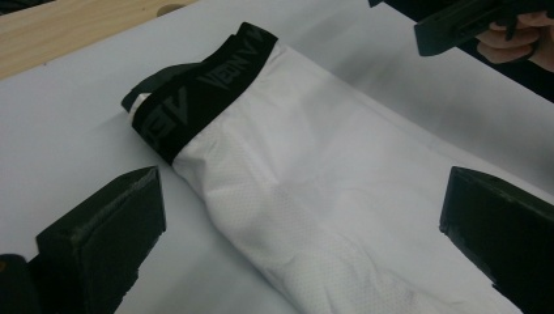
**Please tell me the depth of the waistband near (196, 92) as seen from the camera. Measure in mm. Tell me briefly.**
About 184 mm from the camera.

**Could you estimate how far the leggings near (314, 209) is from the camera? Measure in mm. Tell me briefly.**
Close to 204 mm.

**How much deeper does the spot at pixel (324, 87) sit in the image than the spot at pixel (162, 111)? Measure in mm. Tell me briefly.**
It's 106 mm farther away.

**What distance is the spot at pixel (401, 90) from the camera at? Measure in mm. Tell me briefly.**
I'd estimate 304 mm.

